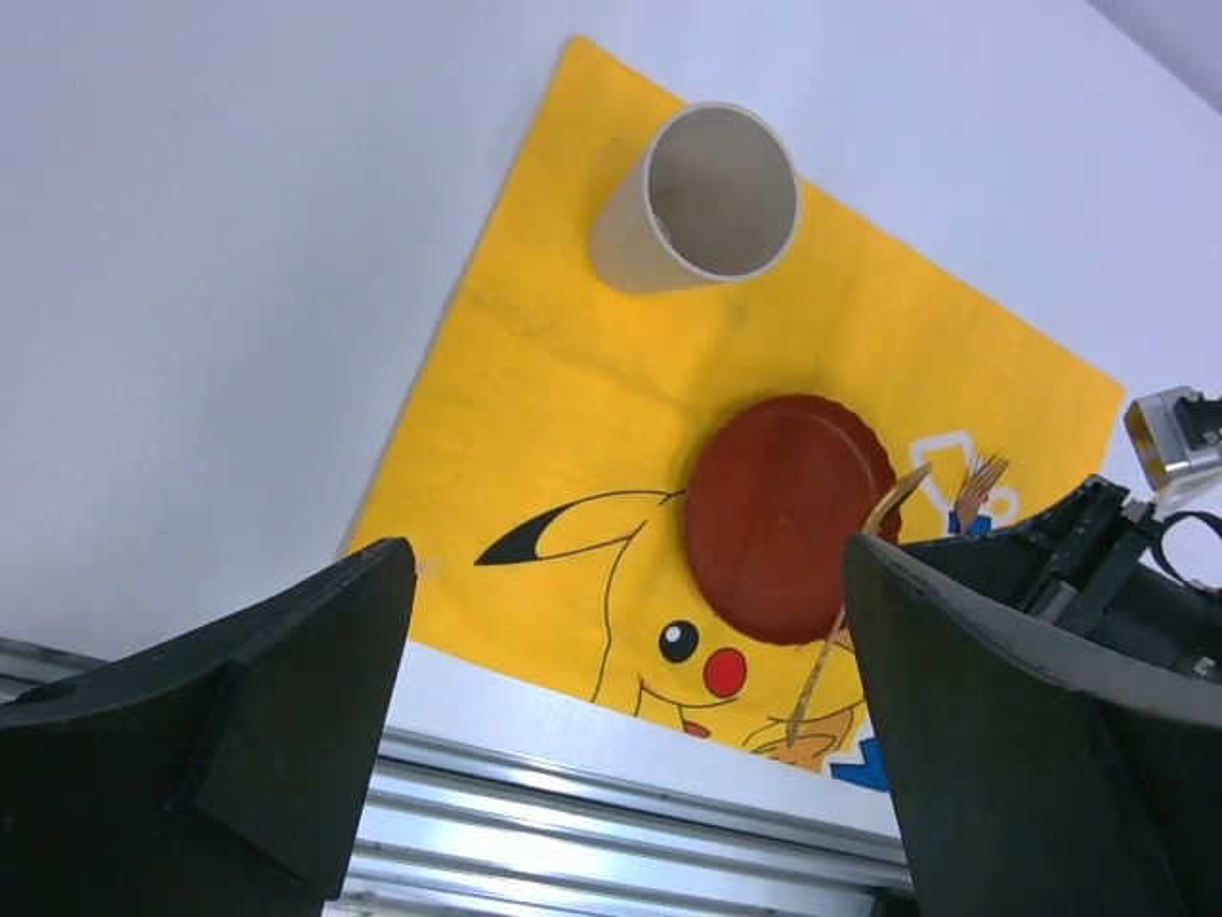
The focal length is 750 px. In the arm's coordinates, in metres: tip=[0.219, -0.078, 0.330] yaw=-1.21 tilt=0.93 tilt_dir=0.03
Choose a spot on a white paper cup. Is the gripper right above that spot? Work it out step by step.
White paper cup: pixel (707, 209)
Going straight down, the gripper lands at: (425, 488)
Offset right in the picture ≈ 0.157 m
Offset up in the picture ≈ 0.164 m
Picture right, in the arm's axes = (cos(yaw), sin(yaw)) = (cos(-1.21), sin(-1.21)) = (0.353, -0.936)
Picture up, in the arm's axes = (-sin(yaw), cos(yaw)) = (0.936, 0.353)
Move = offset right * picture right + offset up * picture up = 0.157 * (0.353, -0.936) + 0.164 * (0.936, 0.353) = (0.209, -0.089) m
New position = tip + move = (0.219, -0.078) + (0.209, -0.089) = (0.428, -0.167) m
Length of the move = sqrt(0.209^2 + (-0.089)^2) = 0.227 m
Lined up (within 0.02 m)? 0.227 >= 0.02, so no
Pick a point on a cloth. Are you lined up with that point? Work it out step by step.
Cloth: pixel (566, 402)
Going straight down, the gripper lands at: (425, 488)
Offset right in the picture ≈ 0.087 m
Offset up in the picture ≈ 0.052 m
Picture right, in the arm's axes = (cos(yaw), sin(yaw)) = (cos(-1.21), sin(-1.21)) = (0.353, -0.936)
Picture up, in the arm's axes = (-sin(yaw), cos(yaw)) = (0.936, 0.353)
Move = offset right * picture right + offset up * picture up = 0.087 * (0.353, -0.936) + 0.052 * (0.936, 0.353) = (0.079, -0.063) m
New position = tip + move = (0.219, -0.078) + (0.079, -0.063) = (0.298, -0.141) m
Length of the move = sqrt(0.079^2 + (-0.063)^2) = 0.101 m
Lined up (within 0.02 m)? 0.101 >= 0.02, so no
